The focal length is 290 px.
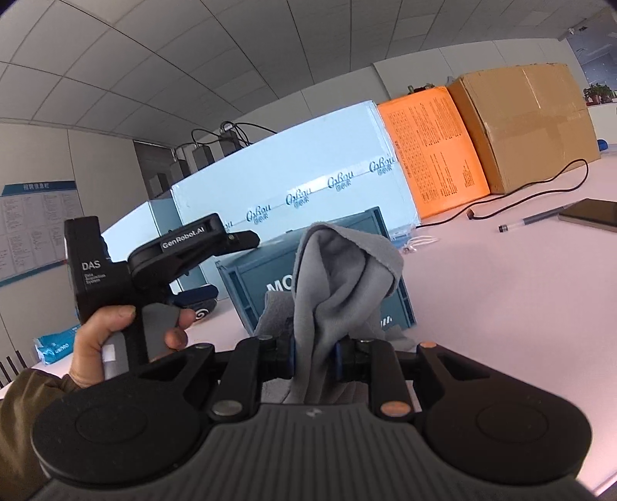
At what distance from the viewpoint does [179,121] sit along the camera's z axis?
335.3 centimetres

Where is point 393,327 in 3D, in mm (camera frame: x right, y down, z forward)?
(63, 55, 210)

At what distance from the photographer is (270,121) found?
412.4 cm

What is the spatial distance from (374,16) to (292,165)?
318.5 cm

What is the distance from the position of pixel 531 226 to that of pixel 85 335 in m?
0.491

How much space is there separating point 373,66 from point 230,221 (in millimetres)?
4448

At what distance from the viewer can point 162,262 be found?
0.663 ft

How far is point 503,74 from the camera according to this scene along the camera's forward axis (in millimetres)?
462

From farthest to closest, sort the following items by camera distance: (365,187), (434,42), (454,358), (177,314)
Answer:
(434,42), (365,187), (177,314), (454,358)

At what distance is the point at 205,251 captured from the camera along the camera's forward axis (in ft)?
0.736

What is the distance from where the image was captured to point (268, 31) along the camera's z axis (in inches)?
86.87

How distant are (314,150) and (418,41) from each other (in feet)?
13.949

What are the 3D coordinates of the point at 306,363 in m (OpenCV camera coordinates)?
(-0.002, 0.039, 0.099)

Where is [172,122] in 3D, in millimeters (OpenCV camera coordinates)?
(-1908, -1827, 3281)

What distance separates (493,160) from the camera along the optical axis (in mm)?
520

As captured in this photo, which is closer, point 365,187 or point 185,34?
point 365,187

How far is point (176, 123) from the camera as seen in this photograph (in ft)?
11.057

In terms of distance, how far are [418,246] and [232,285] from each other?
336mm

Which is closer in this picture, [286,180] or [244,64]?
[286,180]

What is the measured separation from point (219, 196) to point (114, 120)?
10.264ft

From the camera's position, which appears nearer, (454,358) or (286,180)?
(454,358)

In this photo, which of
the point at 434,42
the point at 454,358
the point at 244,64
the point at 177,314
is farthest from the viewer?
the point at 434,42

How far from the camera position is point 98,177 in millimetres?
2415
